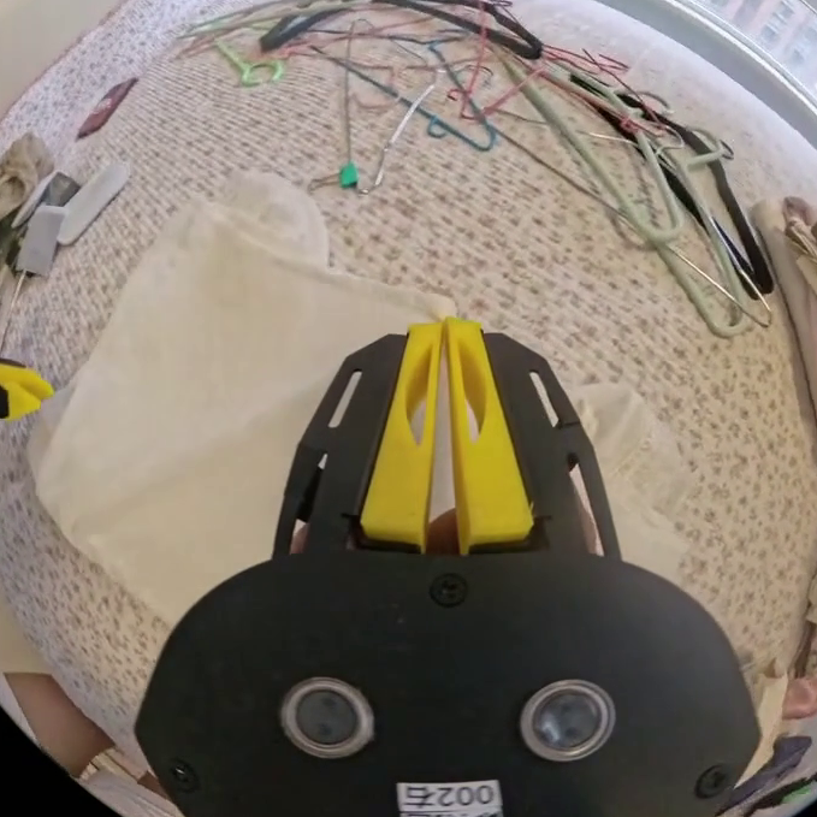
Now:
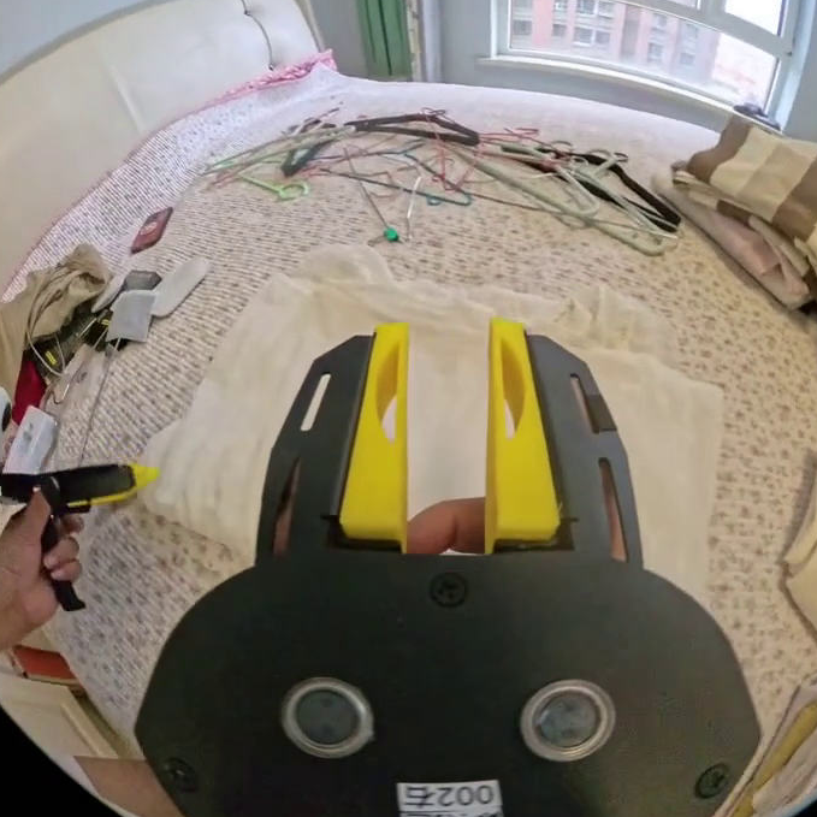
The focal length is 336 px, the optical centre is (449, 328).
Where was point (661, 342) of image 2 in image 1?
[665, 496]
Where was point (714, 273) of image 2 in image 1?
[777, 386]
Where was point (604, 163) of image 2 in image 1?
[705, 153]
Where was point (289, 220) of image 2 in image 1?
[234, 120]
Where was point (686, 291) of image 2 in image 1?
[734, 408]
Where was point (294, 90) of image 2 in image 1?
out of view
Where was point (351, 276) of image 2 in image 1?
[270, 236]
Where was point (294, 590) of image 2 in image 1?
on the gripper
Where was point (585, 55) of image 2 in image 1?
[699, 4]
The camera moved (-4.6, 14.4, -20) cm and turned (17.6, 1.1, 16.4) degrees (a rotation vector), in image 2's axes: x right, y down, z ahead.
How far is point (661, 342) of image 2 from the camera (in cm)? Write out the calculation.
In image 1: (665, 496)
Lens distortion: too large to triangulate
Estimated depth ~ 41.6 cm
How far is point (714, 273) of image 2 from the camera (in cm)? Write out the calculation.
In image 1: (777, 386)
Lens distortion: too large to triangulate
Estimated depth ~ 49.3 cm
